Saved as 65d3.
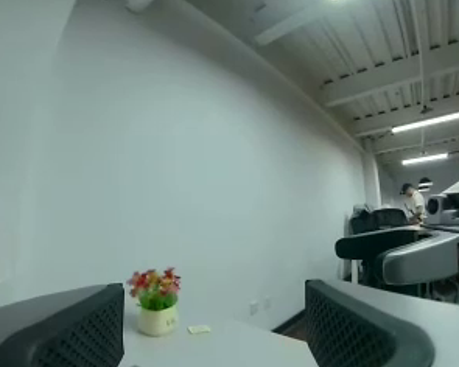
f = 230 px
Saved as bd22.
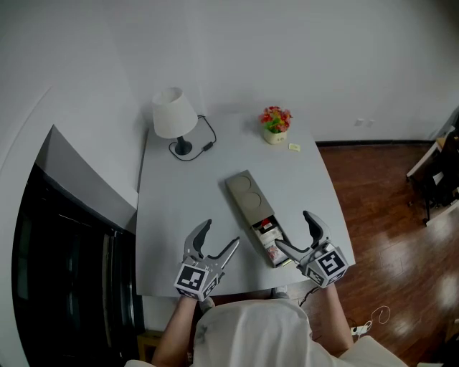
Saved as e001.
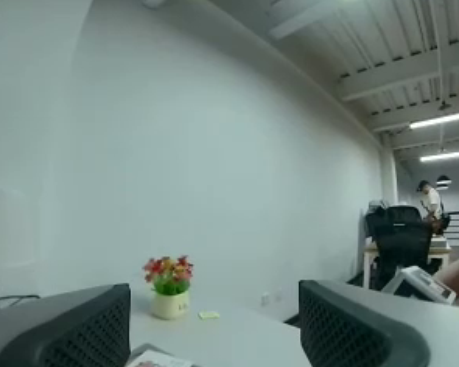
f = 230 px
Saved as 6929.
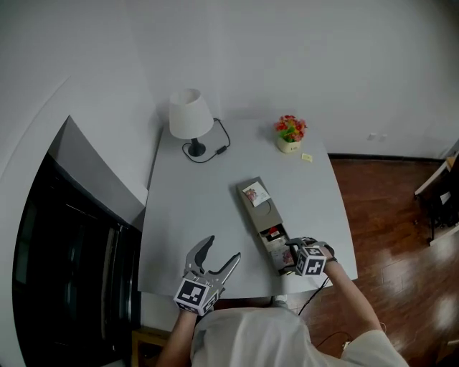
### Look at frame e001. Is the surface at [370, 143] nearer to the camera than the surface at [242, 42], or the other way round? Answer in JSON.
{"result": "surface at [242, 42]"}

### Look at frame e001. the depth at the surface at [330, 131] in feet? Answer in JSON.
{"result_ft": 9.3}

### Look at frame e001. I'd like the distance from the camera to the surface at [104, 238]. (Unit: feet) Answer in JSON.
{"result_ft": 3.4}

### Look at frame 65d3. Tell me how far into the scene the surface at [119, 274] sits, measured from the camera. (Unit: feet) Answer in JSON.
{"result_ft": 3.5}

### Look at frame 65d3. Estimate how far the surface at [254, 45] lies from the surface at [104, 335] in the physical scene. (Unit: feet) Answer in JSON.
{"result_ft": 7.9}

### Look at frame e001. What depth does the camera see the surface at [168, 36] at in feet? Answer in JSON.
{"result_ft": 4.4}

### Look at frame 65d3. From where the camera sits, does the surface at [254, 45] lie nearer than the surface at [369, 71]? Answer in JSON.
{"result": true}

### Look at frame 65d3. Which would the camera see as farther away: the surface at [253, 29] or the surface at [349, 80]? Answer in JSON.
{"result": "surface at [349, 80]"}

